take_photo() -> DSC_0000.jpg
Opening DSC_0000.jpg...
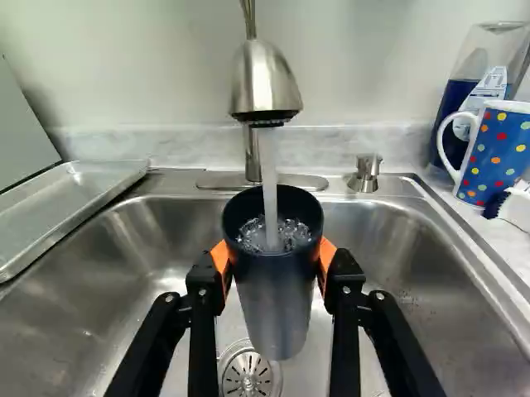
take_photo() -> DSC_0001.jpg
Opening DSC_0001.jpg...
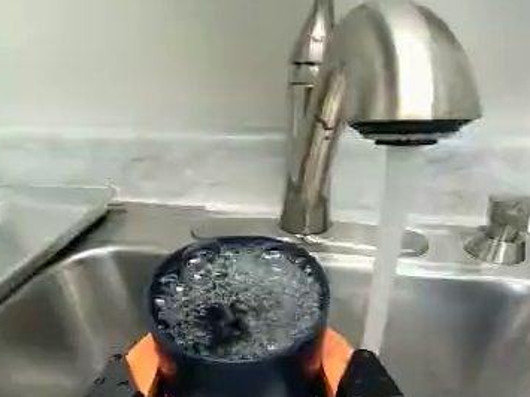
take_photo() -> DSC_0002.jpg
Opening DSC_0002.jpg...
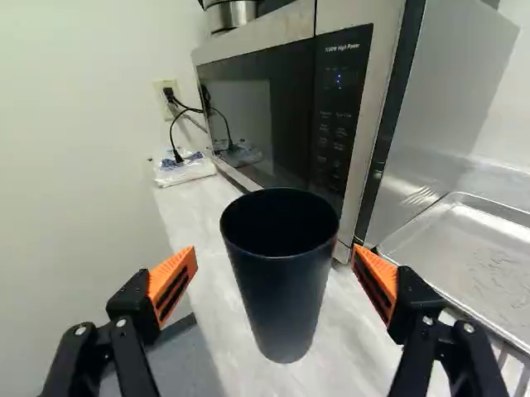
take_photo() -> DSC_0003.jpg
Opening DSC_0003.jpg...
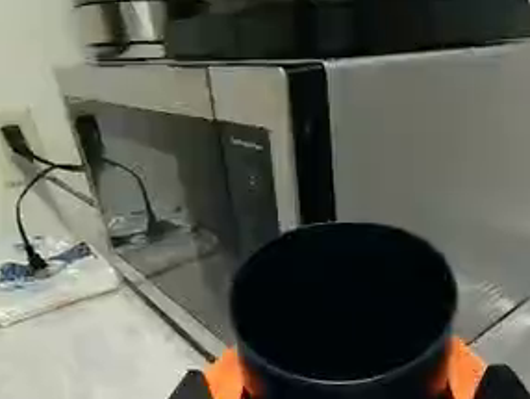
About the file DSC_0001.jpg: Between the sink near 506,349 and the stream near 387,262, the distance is 264mm.
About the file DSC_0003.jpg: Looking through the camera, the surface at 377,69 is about 282mm away.
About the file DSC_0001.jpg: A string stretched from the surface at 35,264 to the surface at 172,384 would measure 293mm.
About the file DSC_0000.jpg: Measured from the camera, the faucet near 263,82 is 122mm away.
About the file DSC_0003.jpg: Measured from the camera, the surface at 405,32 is 333mm away.
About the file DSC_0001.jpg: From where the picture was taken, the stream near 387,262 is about 173mm away.
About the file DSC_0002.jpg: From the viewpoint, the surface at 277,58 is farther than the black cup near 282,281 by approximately 125mm.
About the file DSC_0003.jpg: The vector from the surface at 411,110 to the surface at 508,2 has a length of 183mm.
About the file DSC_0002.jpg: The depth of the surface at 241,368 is 204mm.
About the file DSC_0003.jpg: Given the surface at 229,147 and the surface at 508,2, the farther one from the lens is the surface at 508,2.
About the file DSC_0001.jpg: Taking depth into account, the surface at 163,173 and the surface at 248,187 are 116mm apart.
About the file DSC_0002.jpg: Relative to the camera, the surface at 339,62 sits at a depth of 183mm.
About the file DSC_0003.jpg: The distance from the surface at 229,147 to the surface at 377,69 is 112mm.
